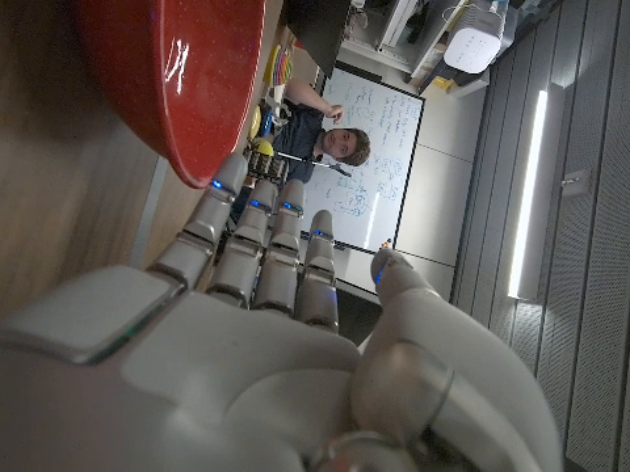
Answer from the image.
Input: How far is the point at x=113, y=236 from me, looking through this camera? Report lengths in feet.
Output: Close to 0.7 ft.
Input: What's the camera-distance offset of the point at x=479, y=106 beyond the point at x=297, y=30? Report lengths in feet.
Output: 5.2 ft behind.
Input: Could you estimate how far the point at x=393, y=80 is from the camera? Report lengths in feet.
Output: 7.7 ft, roughly.
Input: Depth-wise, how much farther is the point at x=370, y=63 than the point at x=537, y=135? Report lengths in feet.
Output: The gap is 2.0 ft.
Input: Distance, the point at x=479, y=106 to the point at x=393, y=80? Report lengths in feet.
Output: Somewhere around 2.8 ft.
